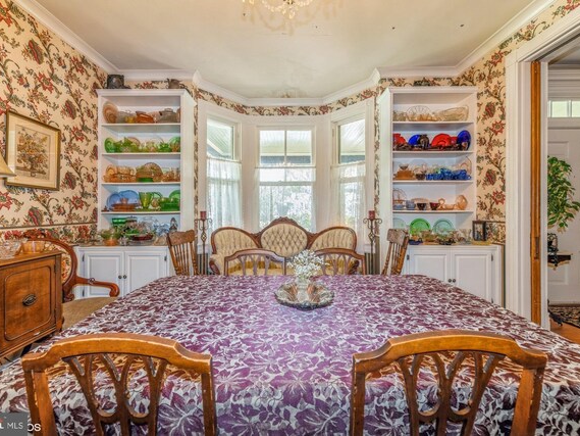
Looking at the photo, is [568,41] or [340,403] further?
[568,41]

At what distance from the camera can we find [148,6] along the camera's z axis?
7.45ft

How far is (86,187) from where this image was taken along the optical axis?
2979 millimetres

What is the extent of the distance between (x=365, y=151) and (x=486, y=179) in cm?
136

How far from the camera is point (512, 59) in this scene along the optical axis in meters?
2.67

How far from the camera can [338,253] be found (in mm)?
2060

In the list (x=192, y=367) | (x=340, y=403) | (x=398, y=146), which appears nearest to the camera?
(x=192, y=367)

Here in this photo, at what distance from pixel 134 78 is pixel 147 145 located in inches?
34.4

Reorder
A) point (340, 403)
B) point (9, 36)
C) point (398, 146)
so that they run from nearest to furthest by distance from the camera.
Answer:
point (340, 403), point (9, 36), point (398, 146)

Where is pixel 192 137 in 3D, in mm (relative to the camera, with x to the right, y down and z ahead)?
(-1145, -938, 3321)

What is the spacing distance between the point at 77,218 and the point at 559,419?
355cm

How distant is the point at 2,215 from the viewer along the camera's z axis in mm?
2029

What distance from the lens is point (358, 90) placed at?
3.79m

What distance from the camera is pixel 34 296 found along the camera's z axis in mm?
1722

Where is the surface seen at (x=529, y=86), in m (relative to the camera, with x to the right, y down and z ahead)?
(2.13, -1.17, 2.62)

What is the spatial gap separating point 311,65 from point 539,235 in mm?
2799

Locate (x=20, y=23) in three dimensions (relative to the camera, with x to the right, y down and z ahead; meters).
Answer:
(-2.08, -1.50, 2.17)

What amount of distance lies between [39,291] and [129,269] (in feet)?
3.46

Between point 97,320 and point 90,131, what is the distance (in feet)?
8.94

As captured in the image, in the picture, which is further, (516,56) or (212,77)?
(212,77)

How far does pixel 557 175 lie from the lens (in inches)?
127

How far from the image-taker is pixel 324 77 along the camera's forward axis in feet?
11.5

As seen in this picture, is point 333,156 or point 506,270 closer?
point 506,270
